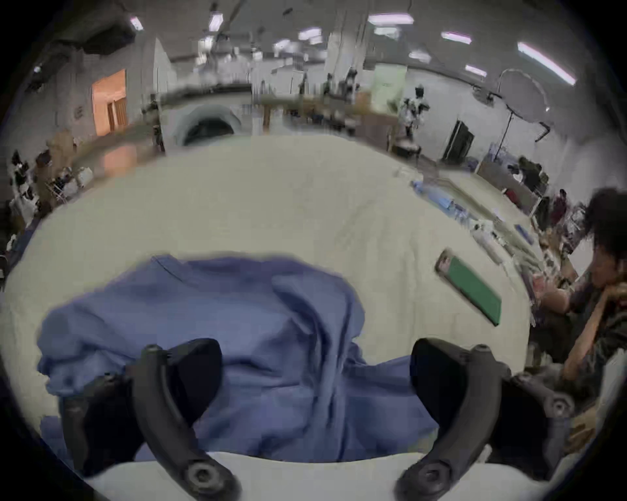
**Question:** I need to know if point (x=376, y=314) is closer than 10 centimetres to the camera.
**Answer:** No.

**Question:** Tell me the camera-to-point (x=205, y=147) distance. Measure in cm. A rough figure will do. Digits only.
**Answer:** 50

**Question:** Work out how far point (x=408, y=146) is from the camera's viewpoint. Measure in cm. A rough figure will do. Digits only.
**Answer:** 292

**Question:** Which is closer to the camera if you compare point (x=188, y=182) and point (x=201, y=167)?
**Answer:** point (x=188, y=182)

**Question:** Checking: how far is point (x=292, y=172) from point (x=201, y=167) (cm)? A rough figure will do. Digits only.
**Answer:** 24

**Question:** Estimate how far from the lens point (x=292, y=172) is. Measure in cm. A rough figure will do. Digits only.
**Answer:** 39

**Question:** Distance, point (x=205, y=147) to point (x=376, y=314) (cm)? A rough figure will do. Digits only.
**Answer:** 69

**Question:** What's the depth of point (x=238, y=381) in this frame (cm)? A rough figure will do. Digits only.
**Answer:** 12

